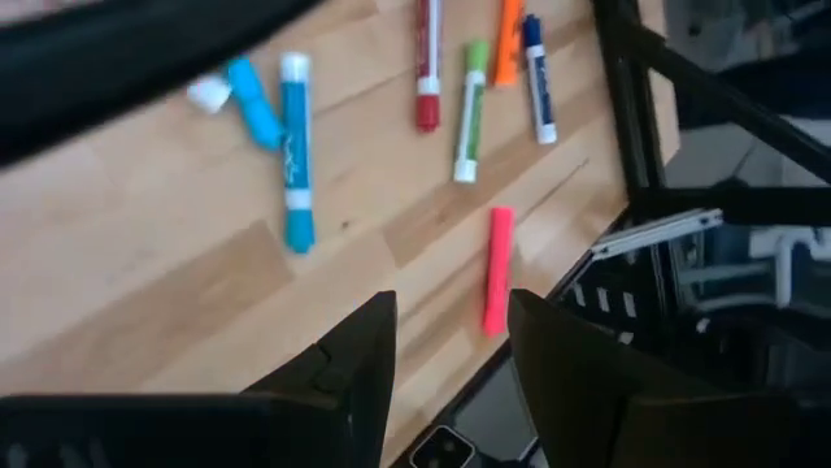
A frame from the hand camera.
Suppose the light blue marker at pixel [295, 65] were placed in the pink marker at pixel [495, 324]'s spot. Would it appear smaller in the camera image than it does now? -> yes
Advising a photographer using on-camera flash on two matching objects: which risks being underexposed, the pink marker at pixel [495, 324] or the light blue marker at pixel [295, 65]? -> the pink marker
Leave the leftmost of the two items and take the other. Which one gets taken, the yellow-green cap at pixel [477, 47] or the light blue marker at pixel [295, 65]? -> the yellow-green cap
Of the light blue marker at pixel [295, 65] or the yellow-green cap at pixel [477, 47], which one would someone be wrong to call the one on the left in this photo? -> the yellow-green cap
